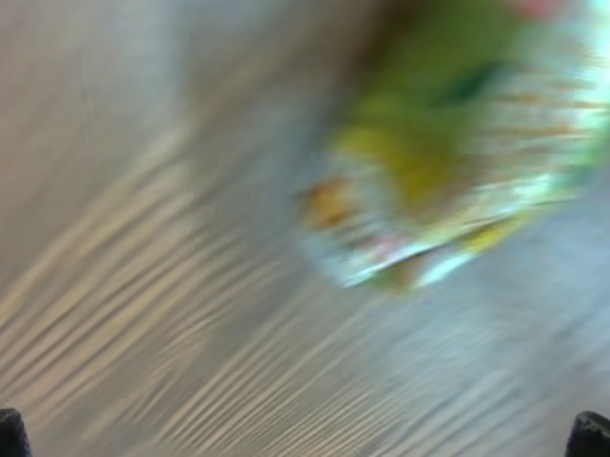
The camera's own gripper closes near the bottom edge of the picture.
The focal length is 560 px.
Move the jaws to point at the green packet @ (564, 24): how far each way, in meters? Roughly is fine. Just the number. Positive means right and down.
0.06, -0.06

